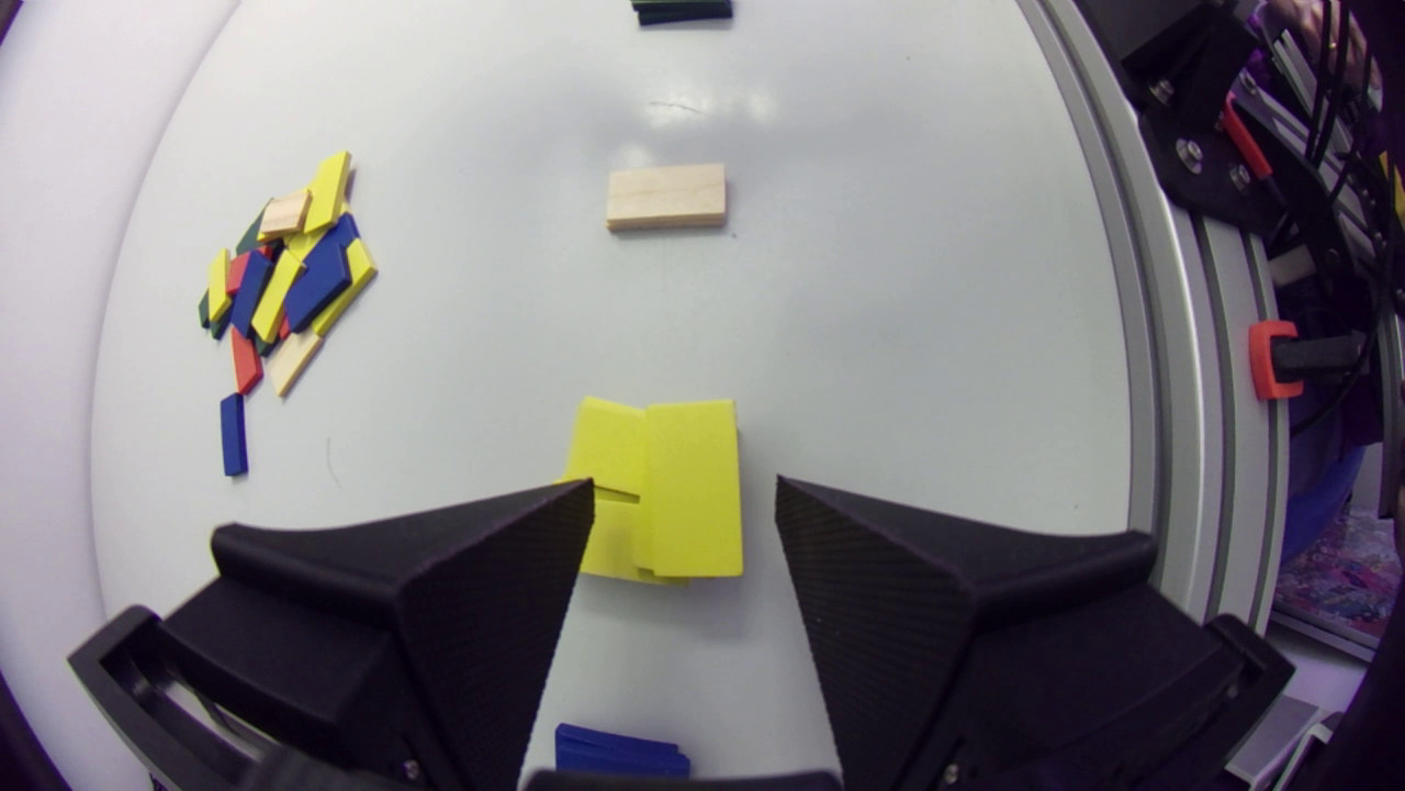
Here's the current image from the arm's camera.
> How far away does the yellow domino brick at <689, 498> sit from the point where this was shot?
120 mm
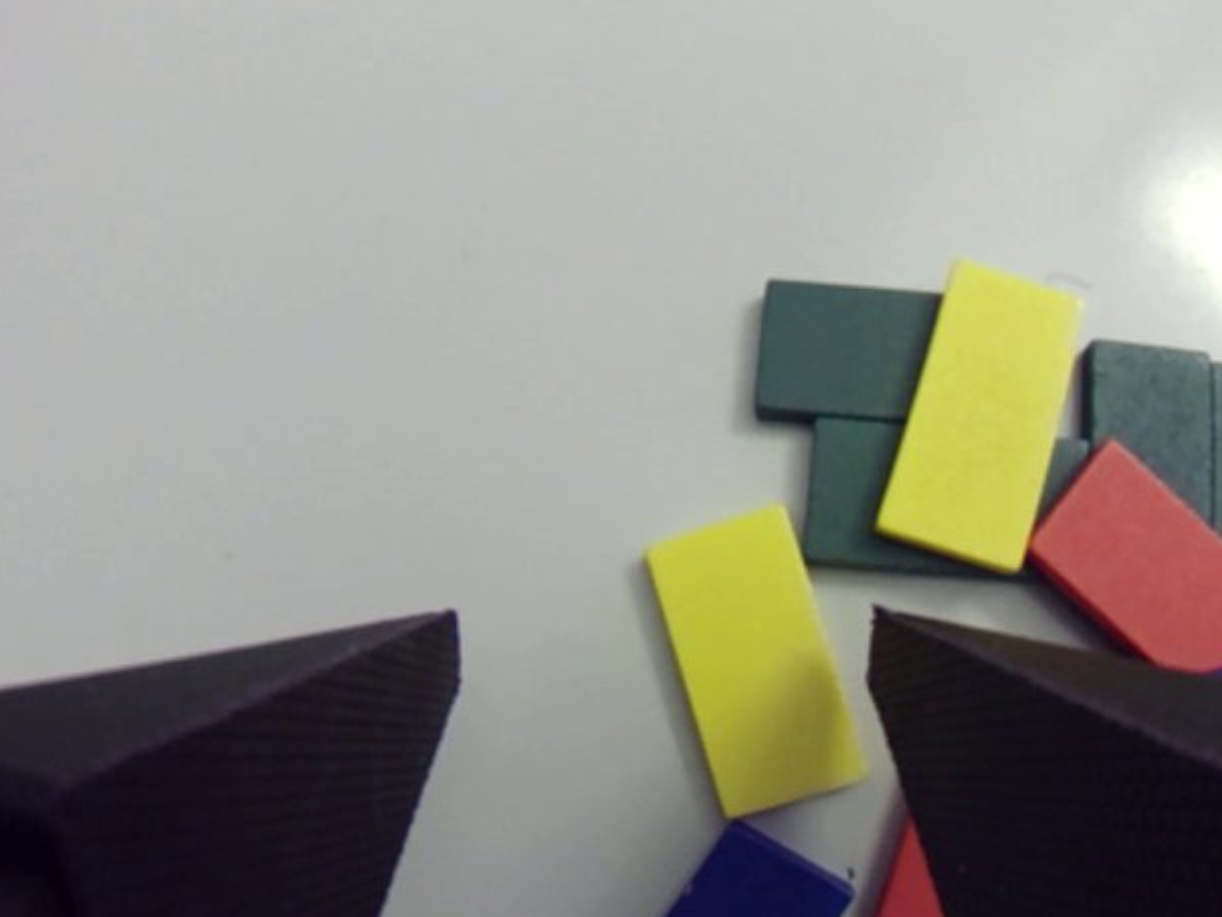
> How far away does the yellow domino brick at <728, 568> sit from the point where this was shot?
130 mm
